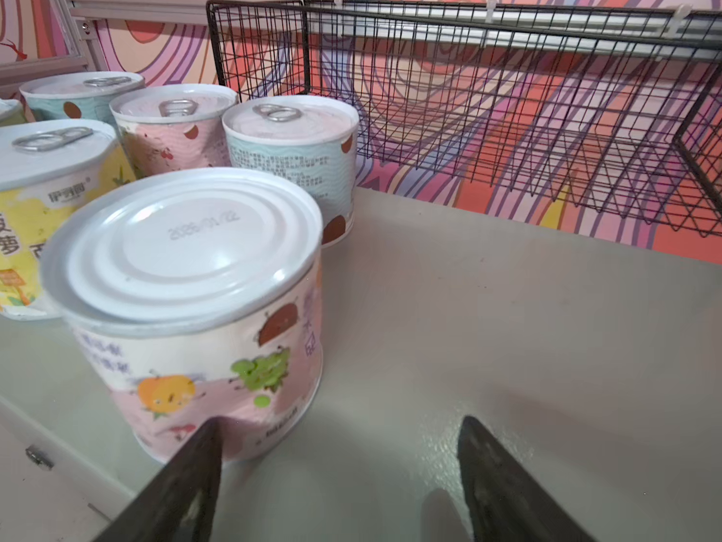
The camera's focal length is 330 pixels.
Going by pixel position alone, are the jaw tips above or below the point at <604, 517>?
above
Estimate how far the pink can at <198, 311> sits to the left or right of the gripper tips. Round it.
1 in to the left
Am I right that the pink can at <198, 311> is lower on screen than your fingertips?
no
